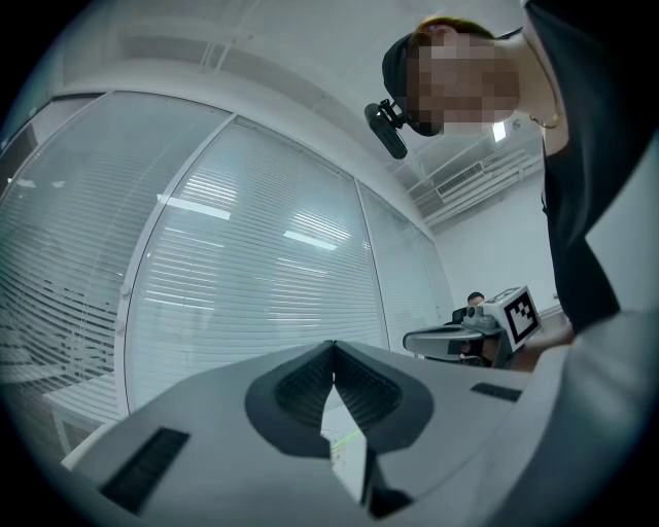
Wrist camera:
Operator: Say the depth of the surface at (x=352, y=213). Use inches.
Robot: 42.3 in
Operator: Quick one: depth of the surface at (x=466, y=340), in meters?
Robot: 0.139 m
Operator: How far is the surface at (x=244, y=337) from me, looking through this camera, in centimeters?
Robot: 41.9 cm
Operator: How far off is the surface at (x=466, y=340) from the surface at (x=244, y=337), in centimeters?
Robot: 53.2 cm
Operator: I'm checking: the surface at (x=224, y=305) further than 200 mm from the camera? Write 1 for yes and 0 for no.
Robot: 1
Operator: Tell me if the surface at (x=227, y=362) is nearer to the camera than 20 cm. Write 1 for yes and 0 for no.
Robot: 0
